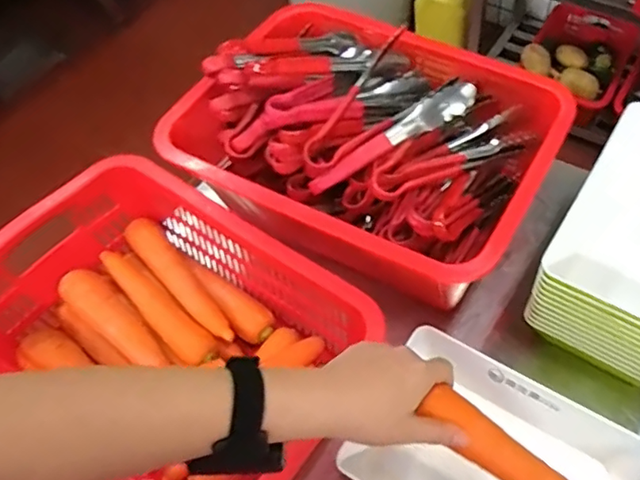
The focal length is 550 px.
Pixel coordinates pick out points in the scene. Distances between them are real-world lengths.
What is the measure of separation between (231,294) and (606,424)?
1.556ft

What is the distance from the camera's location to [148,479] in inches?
25.61

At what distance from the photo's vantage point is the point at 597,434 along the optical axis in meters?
0.562

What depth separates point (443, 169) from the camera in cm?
66.6

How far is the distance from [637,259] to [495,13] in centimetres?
178.0

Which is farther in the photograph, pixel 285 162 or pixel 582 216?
pixel 285 162

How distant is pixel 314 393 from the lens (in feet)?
1.327

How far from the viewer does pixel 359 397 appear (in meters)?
0.415

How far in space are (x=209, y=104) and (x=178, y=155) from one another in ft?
0.258

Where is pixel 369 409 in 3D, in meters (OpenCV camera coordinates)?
(0.039, 0.130, 0.420)

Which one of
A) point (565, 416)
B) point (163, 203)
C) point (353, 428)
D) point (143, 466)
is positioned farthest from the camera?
point (163, 203)

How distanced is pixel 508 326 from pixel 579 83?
3.758 feet

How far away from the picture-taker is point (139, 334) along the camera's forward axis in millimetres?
734

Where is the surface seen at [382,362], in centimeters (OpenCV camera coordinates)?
(5.1, 9.7, 43.6)

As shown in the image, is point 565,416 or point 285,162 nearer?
point 565,416

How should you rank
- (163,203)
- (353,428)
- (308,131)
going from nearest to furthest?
(353,428), (308,131), (163,203)

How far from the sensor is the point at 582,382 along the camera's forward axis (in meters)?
0.670

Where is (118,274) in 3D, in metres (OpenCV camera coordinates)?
(-0.252, 0.046, 0.770)

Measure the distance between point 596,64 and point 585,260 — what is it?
3.973ft

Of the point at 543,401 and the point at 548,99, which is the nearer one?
the point at 543,401

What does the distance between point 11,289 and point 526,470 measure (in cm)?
63.8

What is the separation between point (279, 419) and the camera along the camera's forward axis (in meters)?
0.390

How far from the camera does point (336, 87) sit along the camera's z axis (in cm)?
76.3
